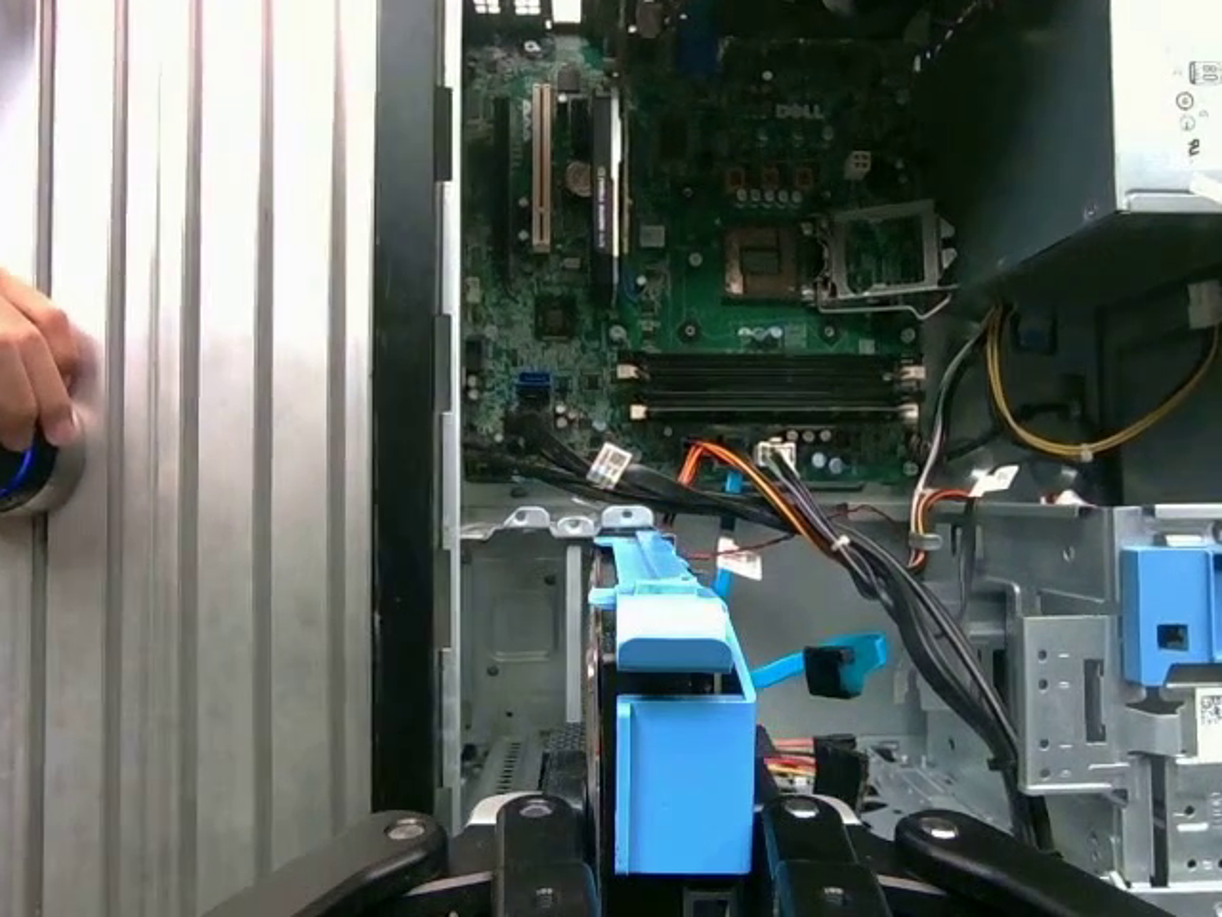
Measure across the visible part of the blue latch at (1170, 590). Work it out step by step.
Physical span ≈ 4.1 cm
Opposite edges: (1170, 547), (1170, 669)
Span in the image = 669 − 547 = 122 px
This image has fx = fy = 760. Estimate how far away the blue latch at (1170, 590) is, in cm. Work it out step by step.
Distance from the camera = focal length × physical span / span in the image = 760 × 4.1 / 122 = 25.5 cm
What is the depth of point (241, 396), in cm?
41.1
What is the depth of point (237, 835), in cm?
40.1
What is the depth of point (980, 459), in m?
0.417
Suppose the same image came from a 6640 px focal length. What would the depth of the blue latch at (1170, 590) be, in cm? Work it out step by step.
Distance from the camera = focal length × physical span / span in the image = 6640 × 4.1 / 122 = 223.1 cm
